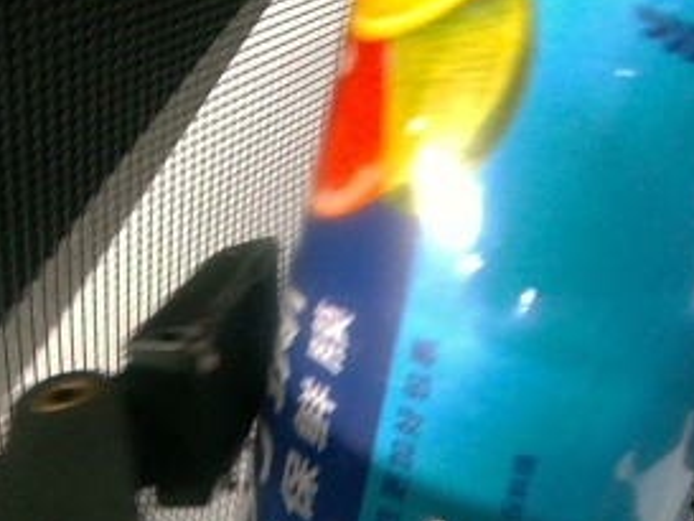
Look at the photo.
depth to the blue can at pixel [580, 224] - 53 mm
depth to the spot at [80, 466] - 59 mm
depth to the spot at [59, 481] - 58 mm
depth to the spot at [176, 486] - 79 mm
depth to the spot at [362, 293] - 61 mm
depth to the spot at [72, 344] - 253 mm
